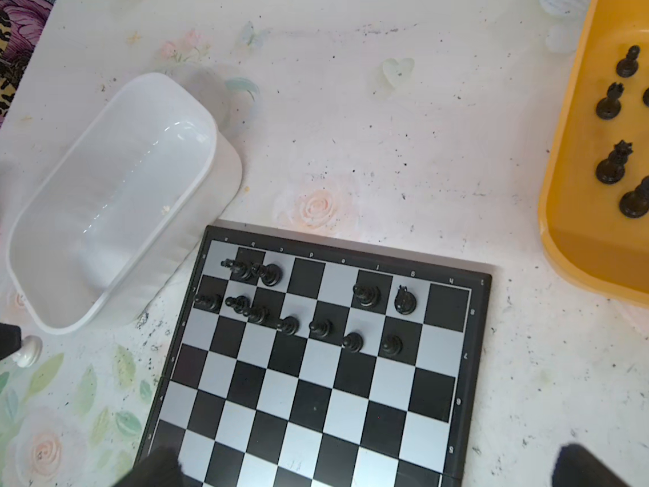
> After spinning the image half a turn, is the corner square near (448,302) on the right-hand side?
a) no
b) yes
a
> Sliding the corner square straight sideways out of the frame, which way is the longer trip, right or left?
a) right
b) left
b
